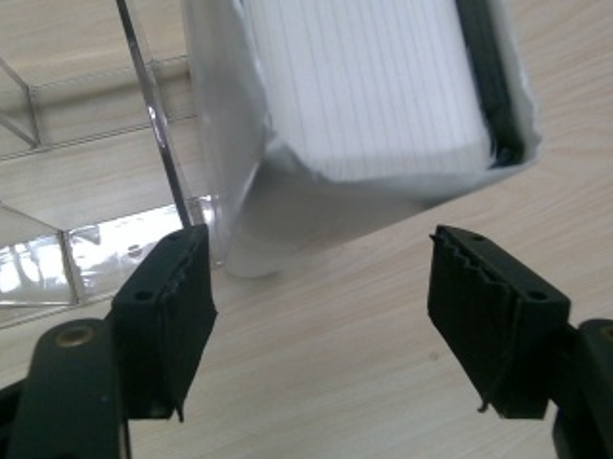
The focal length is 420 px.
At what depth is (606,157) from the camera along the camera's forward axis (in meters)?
0.325

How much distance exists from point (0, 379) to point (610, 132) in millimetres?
447

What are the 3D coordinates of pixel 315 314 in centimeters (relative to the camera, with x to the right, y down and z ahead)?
(0.5, 5.4, 26.6)

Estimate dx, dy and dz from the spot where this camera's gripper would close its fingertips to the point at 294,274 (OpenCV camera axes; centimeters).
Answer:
(-1.1, 2.1, 15.4)

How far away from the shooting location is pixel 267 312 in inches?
10.27

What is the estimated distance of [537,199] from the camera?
309 millimetres

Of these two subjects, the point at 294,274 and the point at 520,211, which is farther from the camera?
the point at 520,211

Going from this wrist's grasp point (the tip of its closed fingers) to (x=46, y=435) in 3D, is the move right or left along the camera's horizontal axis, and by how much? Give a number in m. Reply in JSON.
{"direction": "left", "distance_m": 0.033}

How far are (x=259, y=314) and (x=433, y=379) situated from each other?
4.81 inches

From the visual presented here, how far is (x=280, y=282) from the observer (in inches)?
10.43

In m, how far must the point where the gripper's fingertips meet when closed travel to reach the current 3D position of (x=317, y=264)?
0.157

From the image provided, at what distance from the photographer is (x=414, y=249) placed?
0.285 m

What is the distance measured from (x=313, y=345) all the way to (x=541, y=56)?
0.913 feet

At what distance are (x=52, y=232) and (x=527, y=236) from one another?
1.036ft

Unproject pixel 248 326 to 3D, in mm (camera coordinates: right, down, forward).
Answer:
(-37, 60, 257)

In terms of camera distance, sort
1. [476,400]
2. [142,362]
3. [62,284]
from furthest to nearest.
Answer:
1. [476,400]
2. [62,284]
3. [142,362]

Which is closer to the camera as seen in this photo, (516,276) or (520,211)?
(516,276)

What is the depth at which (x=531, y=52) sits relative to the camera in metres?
0.326

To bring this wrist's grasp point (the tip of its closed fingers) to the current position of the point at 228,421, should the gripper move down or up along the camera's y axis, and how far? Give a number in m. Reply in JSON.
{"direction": "down", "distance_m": 0.109}

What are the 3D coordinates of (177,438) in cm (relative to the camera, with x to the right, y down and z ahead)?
(-7.7, 12.4, 24.0)

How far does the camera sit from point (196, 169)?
0.264m

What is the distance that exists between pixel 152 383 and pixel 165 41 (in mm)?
261

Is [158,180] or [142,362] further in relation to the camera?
[158,180]

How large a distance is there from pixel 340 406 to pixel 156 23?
0.909ft

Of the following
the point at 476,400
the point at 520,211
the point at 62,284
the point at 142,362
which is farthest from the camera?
the point at 520,211

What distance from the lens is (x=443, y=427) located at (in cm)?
27.3

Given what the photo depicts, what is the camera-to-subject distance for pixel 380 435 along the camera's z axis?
10.41 inches
